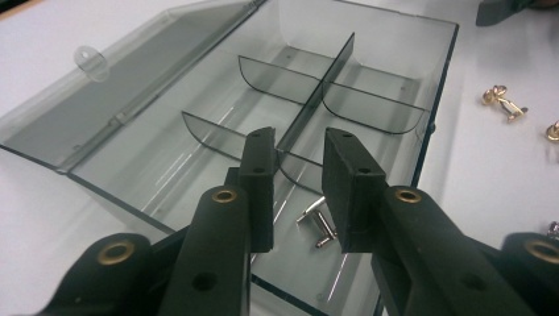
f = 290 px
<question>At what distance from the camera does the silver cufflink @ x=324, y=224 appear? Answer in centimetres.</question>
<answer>13.8 centimetres.</answer>
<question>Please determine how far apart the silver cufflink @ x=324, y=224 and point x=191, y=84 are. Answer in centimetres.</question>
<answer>10.4 centimetres or so.</answer>
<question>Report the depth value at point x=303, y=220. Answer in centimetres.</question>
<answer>Maybe 14.2 centimetres.</answer>
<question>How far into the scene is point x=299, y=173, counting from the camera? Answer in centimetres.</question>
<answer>Roughly 14.5 centimetres from the viewpoint.</answer>
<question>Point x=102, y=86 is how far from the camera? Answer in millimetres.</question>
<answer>Estimated at 216 millimetres.</answer>
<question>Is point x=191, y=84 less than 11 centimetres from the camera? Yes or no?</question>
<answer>no</answer>
